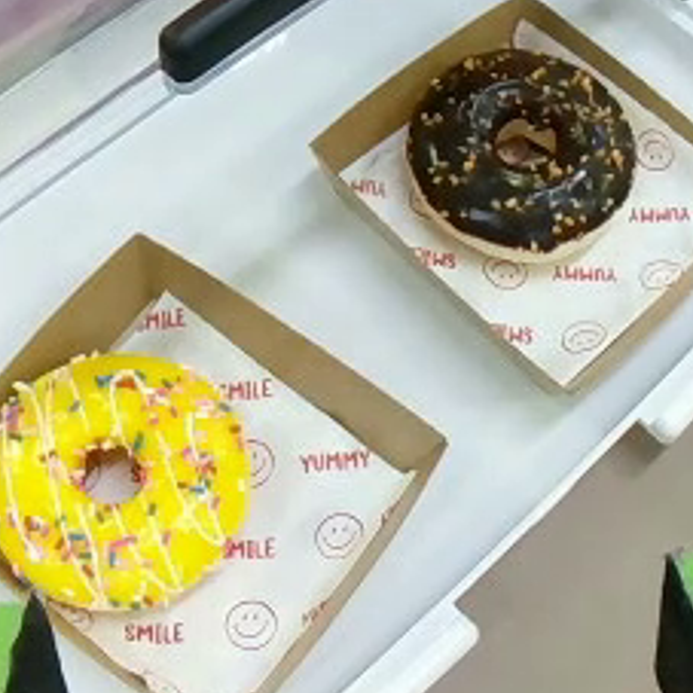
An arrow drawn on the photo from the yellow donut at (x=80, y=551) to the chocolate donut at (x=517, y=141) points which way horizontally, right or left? Right.
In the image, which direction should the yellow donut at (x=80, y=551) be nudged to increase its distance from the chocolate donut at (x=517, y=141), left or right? Left.
